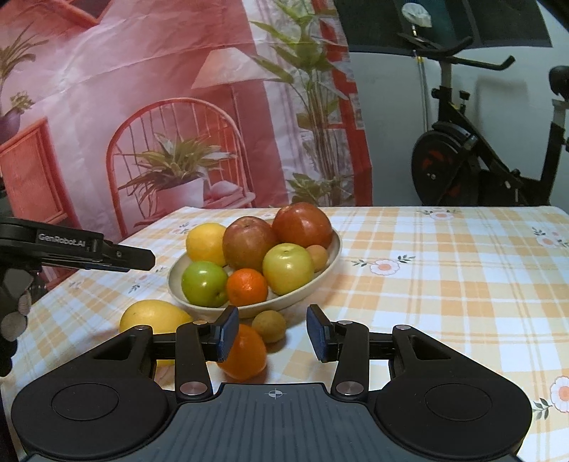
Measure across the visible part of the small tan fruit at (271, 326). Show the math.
Physical size ≈ 2.5 cm
Endpoints: (260, 313), (281, 338)
Apparent size = √((281 - 260)² + (338 - 313)²) = 33 px
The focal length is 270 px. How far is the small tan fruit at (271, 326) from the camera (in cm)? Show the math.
Depth = focal length × physical size / apparent size = 270 × 2.5 / 33 = 20.5 cm
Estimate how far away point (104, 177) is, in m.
0.605
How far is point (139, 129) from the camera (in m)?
0.605
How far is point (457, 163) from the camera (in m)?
0.922
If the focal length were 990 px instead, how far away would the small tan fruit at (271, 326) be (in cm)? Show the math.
Depth = focal length × physical size / apparent size = 990 × 2.5 / 33 = 75.0 cm
